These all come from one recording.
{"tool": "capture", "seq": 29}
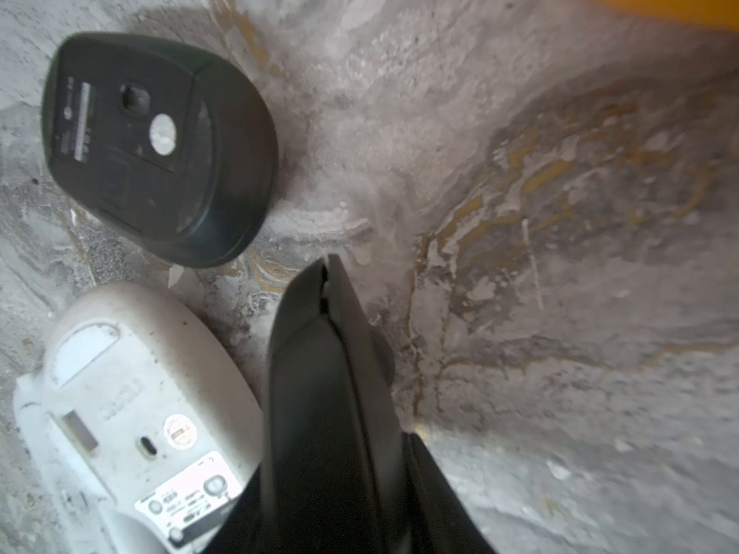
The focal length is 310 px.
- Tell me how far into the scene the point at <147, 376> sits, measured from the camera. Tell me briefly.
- 10 cm, roughly.
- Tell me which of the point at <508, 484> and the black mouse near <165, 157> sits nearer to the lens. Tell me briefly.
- I'd say the black mouse near <165, 157>.
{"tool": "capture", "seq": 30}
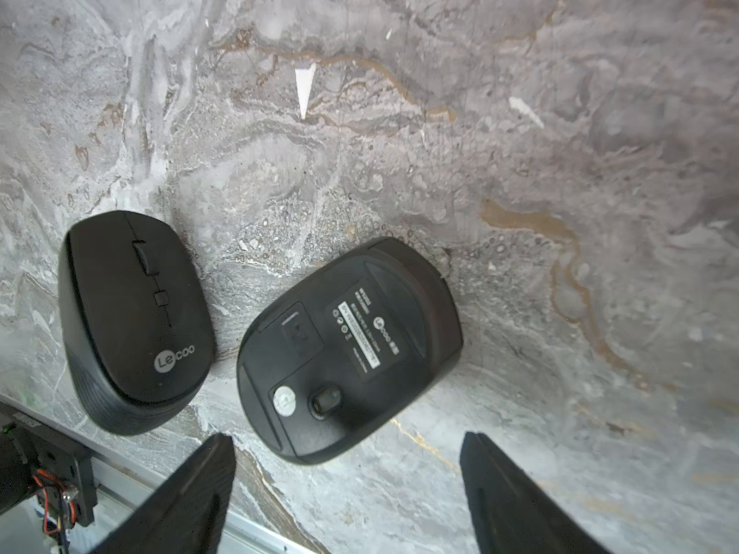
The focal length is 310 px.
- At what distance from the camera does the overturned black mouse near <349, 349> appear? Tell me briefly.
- Its depth is about 11 cm.
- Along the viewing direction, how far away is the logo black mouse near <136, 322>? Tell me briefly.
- Approximately 13 cm.
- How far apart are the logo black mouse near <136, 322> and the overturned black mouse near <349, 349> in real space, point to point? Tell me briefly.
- ~10 cm
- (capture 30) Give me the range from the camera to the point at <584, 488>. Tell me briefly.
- 12 cm from the camera.
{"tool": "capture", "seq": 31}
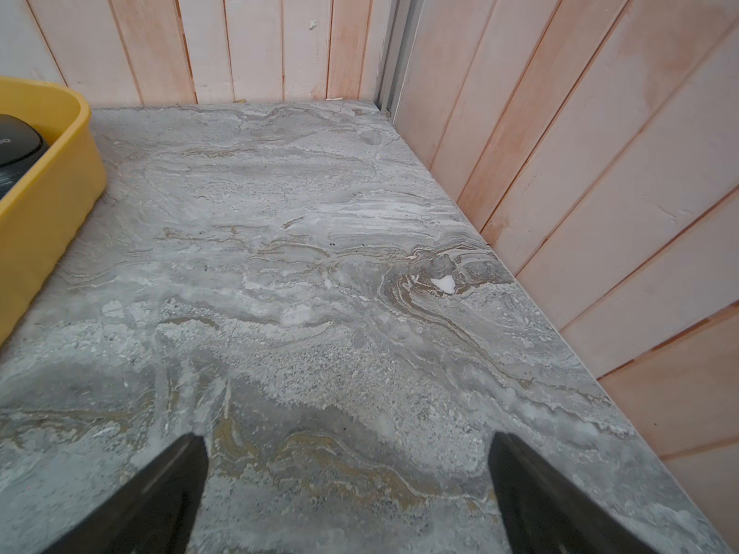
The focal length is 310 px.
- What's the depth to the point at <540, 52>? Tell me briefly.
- About 30 cm.
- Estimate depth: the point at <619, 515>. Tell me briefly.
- That's 20 cm.
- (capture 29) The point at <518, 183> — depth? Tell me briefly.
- It's 9 cm away.
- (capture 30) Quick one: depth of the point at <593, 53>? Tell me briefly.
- Roughly 9 cm.
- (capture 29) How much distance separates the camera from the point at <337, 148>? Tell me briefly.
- I'd say 10 cm.
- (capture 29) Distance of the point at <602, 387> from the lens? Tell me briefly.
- Its depth is about 10 cm.
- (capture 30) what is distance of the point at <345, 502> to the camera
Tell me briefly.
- Looks like 16 cm.
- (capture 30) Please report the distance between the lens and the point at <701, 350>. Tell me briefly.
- 10 cm from the camera.
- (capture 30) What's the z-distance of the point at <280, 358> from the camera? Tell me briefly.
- I'd say 12 cm.
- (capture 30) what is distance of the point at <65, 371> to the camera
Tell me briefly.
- Roughly 24 cm from the viewpoint.
